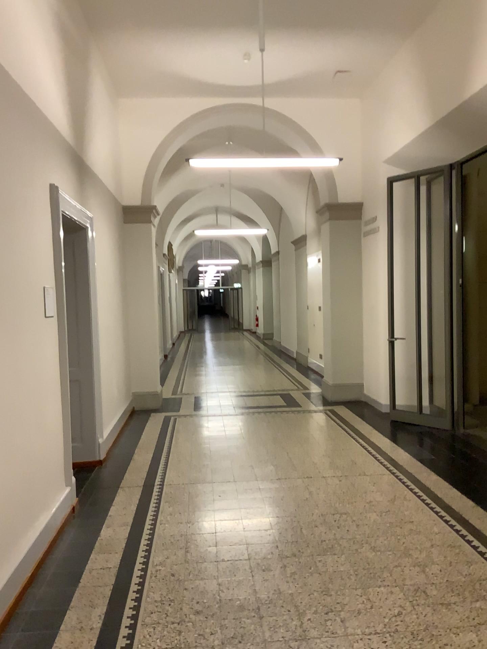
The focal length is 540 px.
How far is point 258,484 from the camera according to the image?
4547 millimetres

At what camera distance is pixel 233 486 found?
4500mm

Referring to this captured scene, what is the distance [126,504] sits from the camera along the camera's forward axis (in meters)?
4.18

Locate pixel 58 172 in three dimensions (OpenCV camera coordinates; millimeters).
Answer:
(-1414, -1114, 4121)

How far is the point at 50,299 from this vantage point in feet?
11.9

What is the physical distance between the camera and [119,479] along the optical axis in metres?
4.77

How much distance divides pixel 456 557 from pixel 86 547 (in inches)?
91.2

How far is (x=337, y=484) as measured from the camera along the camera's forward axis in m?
4.49

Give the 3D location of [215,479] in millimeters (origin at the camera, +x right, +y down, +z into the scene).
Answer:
(-235, 1415, 4691)

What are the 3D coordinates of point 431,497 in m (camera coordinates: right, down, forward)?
(1.47, 1.40, 4.18)

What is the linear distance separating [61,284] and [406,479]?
322 centimetres

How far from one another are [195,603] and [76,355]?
248 cm

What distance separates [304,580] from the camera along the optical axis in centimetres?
304

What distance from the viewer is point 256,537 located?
141 inches

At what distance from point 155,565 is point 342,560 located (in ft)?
3.73

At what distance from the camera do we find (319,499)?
13.8ft
